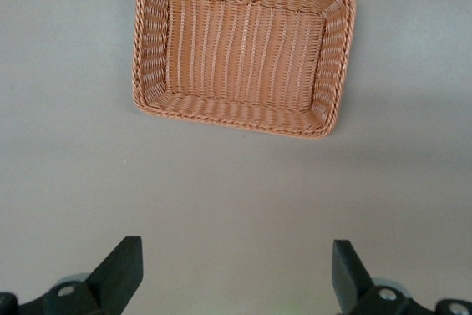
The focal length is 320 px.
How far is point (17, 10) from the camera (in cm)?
56.8
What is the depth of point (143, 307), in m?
0.69
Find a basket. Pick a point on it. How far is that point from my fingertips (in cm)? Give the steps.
Where the fingertips would meet: at (237, 257), depth ≈ 16.4 cm
Basket: at (243, 49), depth ≈ 57.5 cm
Ahead = object depth - fingertip depth = 57.5 - 16.4 = 41.1 cm
Right of the fingertips ≈ -1.6 cm
Down from the fingertips ≈ -21.3 cm
Total distance = sqrt(ahead^2 + right^2 + down^2) = sqrt(41.1^2 + (-1.6)^2 + (-21.3)^2) = 46.3 cm
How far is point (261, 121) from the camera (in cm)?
56.0
